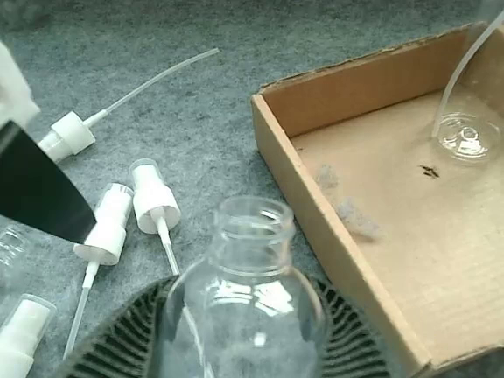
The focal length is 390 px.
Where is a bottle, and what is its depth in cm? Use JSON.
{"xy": [240, 345], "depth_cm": 9.0}
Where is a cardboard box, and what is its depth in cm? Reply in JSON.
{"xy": [427, 282], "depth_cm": 18.7}
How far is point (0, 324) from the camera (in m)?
0.20
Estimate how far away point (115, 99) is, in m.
0.29
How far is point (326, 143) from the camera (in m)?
0.24
